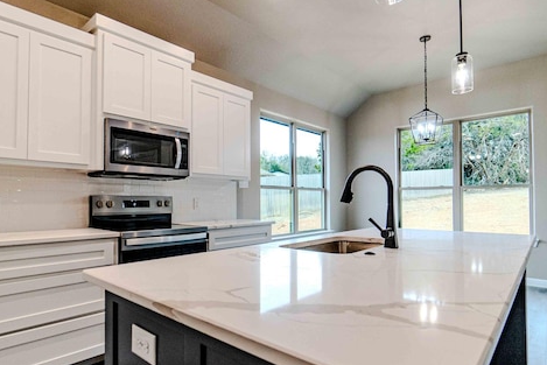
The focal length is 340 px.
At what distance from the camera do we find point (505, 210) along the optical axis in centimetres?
466

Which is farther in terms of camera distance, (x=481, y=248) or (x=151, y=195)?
(x=151, y=195)

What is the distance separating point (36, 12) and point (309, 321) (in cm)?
297

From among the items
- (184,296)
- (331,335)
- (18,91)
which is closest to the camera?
(331,335)

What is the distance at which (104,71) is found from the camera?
7.86ft

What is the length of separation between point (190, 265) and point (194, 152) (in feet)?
6.74

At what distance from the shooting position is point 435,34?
374 centimetres

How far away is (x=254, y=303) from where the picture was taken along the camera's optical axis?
752 mm

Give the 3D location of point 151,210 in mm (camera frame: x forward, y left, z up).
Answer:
(2998, 1118, -258)

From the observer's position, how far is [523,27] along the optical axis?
12.1 ft

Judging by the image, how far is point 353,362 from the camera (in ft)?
1.62

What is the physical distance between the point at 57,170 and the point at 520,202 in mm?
5293

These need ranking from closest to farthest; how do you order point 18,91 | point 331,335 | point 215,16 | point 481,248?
1. point 331,335
2. point 481,248
3. point 18,91
4. point 215,16

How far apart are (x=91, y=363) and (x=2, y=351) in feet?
1.75

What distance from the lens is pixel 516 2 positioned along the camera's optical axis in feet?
10.6

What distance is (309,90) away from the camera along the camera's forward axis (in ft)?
16.1

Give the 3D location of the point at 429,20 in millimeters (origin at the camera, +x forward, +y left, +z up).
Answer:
(3460, -1525, 1585)

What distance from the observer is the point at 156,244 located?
7.84ft

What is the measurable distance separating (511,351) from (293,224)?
3.12 m

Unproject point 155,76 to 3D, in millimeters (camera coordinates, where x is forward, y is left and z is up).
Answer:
(2724, 960, 854)

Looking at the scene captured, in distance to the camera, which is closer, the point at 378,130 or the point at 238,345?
the point at 238,345

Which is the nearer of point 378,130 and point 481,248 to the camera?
point 481,248

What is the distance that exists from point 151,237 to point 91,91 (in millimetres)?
1133
